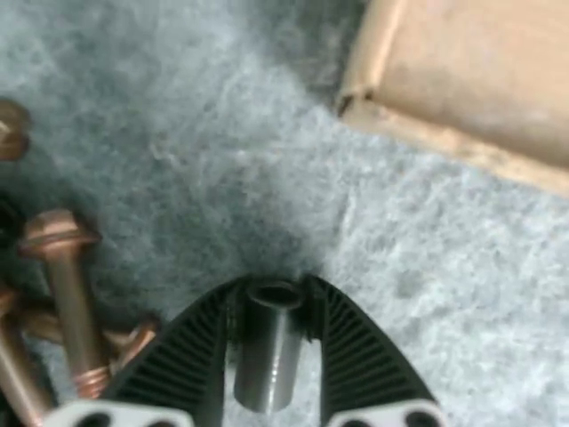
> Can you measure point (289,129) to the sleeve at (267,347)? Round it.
Roughly 6 cm
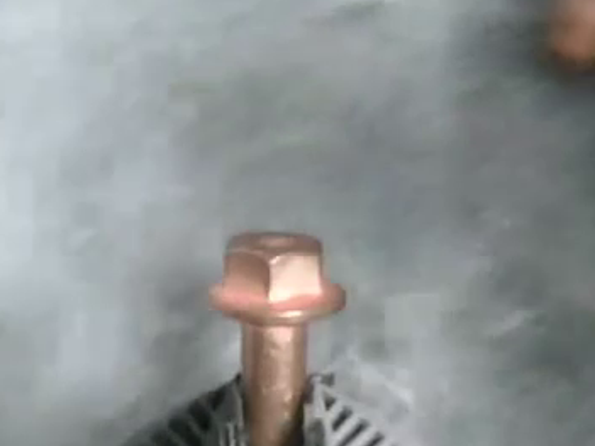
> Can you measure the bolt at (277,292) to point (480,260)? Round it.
Roughly 5 cm
